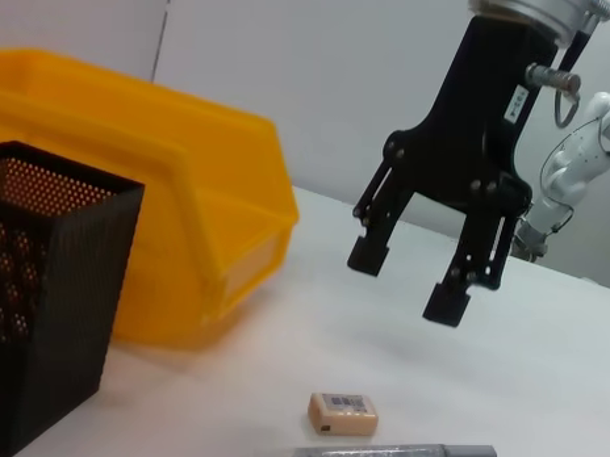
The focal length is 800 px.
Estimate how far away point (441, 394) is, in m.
0.491
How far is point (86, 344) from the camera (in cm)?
36.9
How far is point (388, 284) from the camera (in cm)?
65.2
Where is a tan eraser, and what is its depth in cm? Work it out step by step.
Pixel: (342, 413)
Edge pixels: (307, 413), (377, 417)
Size in pixels = √((377 − 307)² + (417 − 413)²) = 70 px
True size ≈ 3.7 cm
Distance from the camera = focal length × true size / size in pixels = 800 × 3.7 / 70 = 42.3 cm
